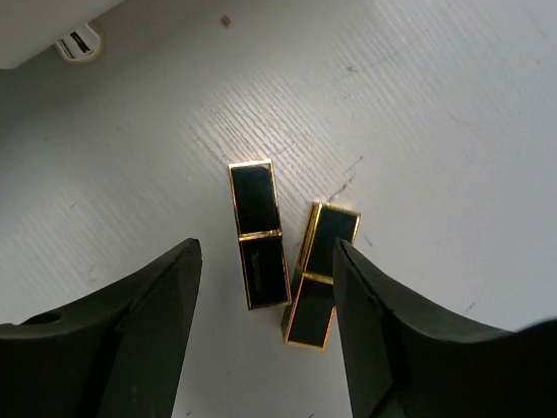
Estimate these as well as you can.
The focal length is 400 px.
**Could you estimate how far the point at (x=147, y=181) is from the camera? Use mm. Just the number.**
215

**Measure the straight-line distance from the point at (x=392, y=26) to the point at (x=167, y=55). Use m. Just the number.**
0.126

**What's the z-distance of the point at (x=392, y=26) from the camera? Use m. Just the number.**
0.221

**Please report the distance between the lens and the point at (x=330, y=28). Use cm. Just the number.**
21.9

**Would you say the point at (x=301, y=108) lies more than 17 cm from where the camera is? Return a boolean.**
true

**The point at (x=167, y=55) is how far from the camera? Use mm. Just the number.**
212

